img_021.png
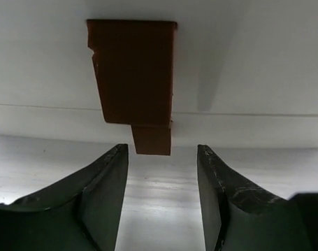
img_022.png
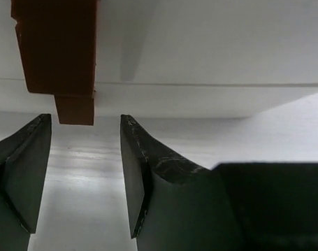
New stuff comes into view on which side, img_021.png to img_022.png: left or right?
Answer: Right.
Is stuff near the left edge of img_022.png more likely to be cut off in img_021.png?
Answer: No.
